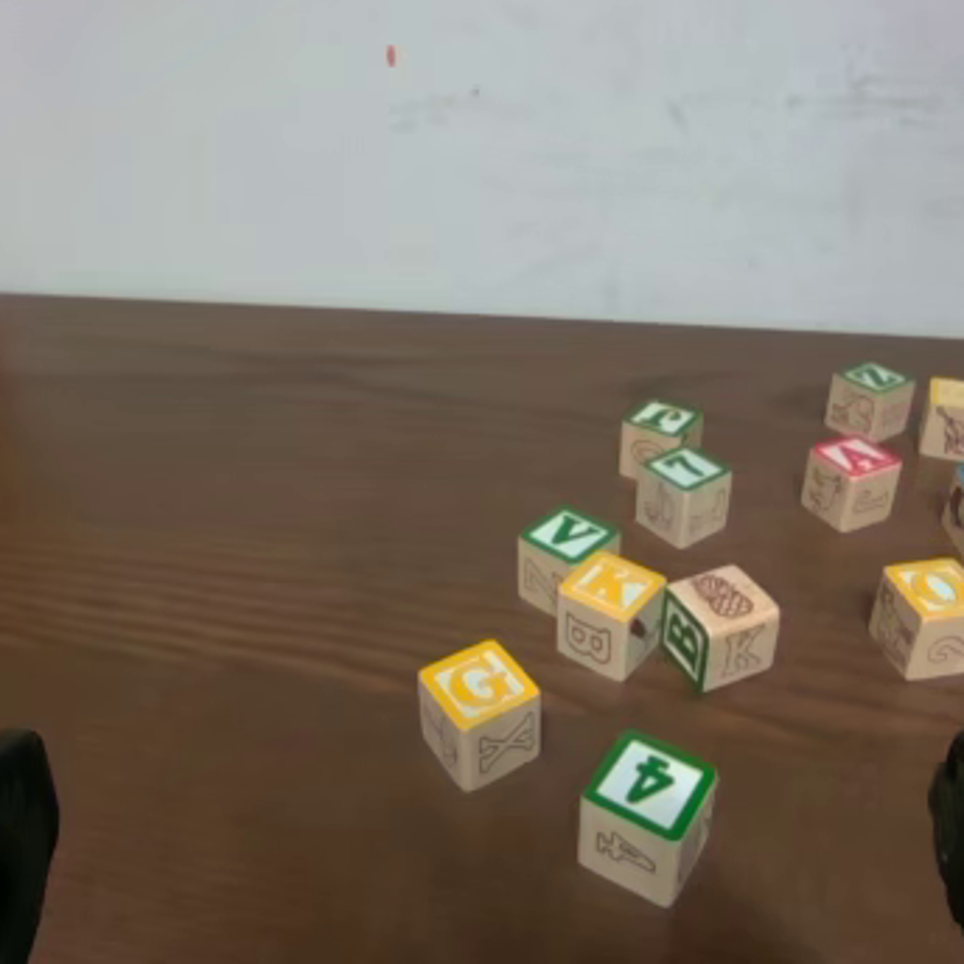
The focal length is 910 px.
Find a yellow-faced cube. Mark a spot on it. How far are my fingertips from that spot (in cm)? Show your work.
Where the fingertips would meet: at (476, 782), depth ≈ 9.5 cm
Yellow-faced cube: at (937, 609), depth ≈ 31.7 cm
Ahead = object depth - fingertip depth = 31.7 - 9.5 = 22.2 cm
Right of the fingertips ≈ 15.9 cm
Down from the fingertips ≈ 1.8 cm
Straight-line distance = √(ahead² + right² + down²) = √(22.2² + 15.9² + 1.8²) = 27.4 cm
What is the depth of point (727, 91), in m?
0.536
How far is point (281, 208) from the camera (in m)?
0.628
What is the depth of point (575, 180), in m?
0.579
